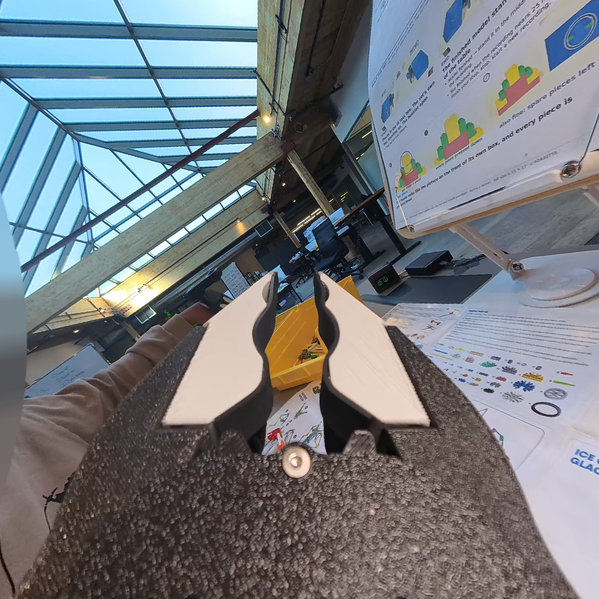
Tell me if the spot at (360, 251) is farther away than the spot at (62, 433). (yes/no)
yes
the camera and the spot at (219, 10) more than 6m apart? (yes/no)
no
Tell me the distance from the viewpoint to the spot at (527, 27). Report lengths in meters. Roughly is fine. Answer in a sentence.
Seen from the camera, the spot at (527, 27) lies at a depth of 0.2m.
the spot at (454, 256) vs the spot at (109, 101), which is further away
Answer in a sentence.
Between the spot at (109, 101) and the spot at (454, 256), the one that lies farther from the camera is the spot at (109, 101).
